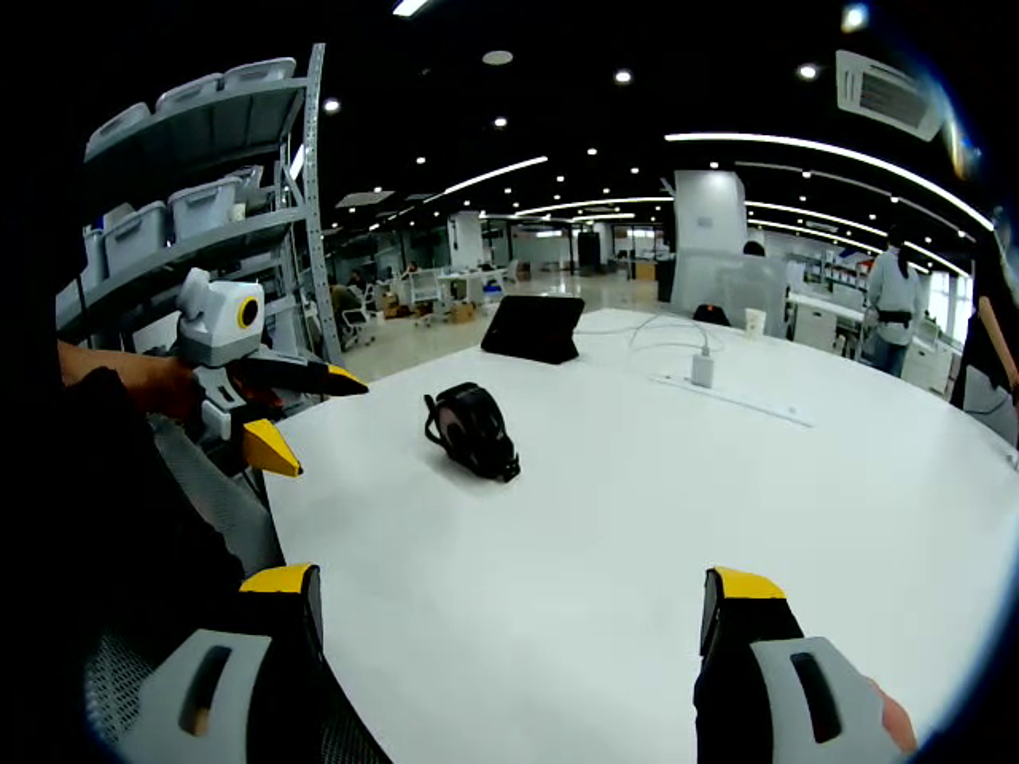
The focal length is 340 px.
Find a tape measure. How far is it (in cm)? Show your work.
Location: (473, 427)
Edge pixels: (450, 388), (484, 477)
Apparent size = sqrt((484 - 450)^2 + (477 - 388)^2) = 95 px
Physical size: about 9.7 cm
Distance = focal length * physical size / apparent size = 340 * 9.7 / 95 = 34.7 cm
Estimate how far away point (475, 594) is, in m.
0.21
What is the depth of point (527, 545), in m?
0.26
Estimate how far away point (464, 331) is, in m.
3.96
